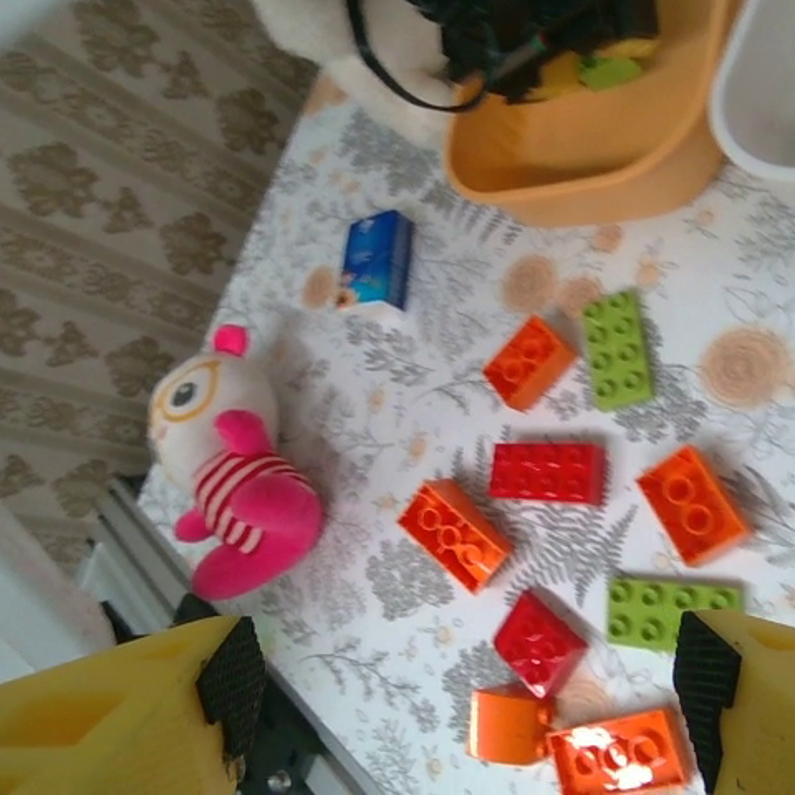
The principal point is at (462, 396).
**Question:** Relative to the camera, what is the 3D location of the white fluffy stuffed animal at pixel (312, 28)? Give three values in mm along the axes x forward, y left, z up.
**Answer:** 398, 93, 228

